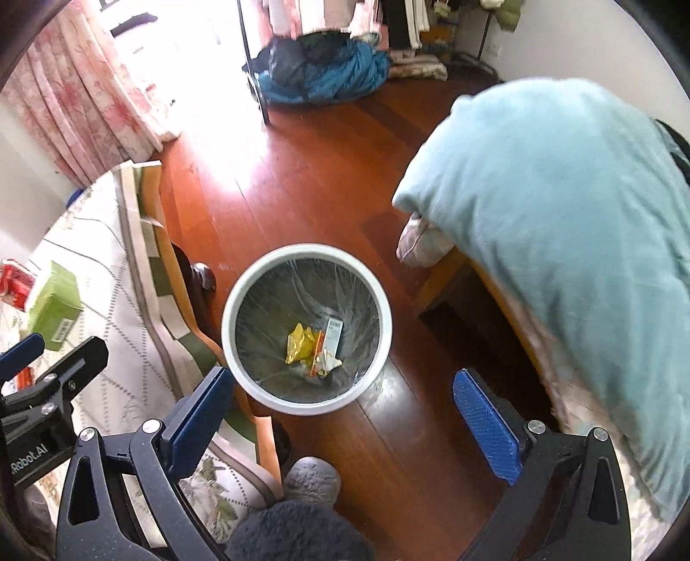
Distance from camera: which is greater, the light blue blanket at <554, 184> or the yellow wrapper?
[A] the yellow wrapper [B] the light blue blanket
Answer: A
How far away from the viewer does the white round bin sit?
[A] 408 mm [B] 272 mm [C] 612 mm [D] 917 mm
Answer: A
the yellow wrapper, width
[A] 60 mm [B] 37 mm [C] 98 mm [D] 159 mm
Answer: A
